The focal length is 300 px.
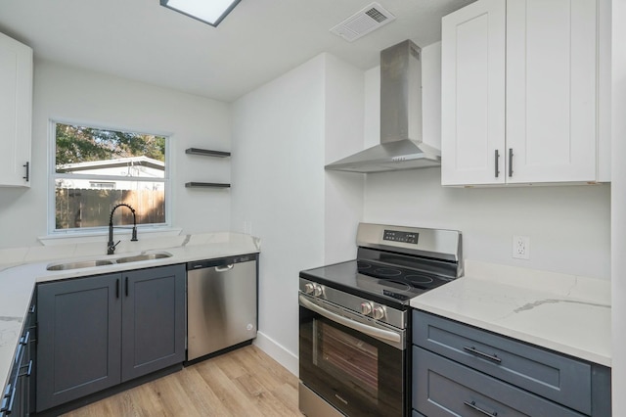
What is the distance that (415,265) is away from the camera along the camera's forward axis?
2.05m

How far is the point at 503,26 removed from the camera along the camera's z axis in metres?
1.49

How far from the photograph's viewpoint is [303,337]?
78.0 inches

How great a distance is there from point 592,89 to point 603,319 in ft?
3.14

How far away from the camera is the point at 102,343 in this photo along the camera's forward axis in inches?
82.5

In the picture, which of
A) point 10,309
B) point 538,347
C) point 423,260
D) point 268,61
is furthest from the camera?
point 268,61

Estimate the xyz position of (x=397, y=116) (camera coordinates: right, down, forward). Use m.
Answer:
(0.57, -0.61, 2.02)

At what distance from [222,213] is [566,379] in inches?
121

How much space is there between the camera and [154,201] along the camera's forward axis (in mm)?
3070

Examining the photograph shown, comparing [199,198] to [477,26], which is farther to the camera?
[199,198]

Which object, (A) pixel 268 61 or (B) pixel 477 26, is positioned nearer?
(B) pixel 477 26

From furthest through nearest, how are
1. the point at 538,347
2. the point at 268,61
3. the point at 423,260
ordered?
the point at 268,61 → the point at 423,260 → the point at 538,347

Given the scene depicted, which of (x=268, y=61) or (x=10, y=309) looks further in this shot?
(x=268, y=61)

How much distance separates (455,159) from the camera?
5.49ft

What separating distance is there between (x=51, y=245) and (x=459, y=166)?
3056 mm

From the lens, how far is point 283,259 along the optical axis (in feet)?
8.62

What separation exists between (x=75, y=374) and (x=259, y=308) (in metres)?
1.40

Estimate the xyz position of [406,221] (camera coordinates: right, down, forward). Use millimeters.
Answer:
(698, 99, 2254)

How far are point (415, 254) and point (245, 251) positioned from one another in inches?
60.9

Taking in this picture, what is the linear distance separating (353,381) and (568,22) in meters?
2.01

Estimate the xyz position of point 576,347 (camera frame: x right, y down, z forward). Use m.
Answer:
(0.90, 0.47, 1.03)

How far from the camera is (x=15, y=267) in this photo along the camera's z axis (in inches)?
84.4

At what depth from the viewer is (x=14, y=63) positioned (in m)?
1.97
